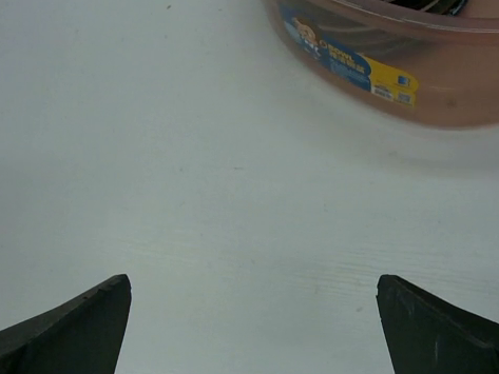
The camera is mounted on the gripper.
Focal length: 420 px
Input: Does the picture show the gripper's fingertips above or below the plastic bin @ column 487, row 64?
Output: below
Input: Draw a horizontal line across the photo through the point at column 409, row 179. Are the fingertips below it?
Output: yes
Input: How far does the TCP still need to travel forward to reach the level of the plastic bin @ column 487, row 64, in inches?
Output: ~7.6 inches
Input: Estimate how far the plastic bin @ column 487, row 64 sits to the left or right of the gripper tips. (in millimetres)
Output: right by 166 millimetres
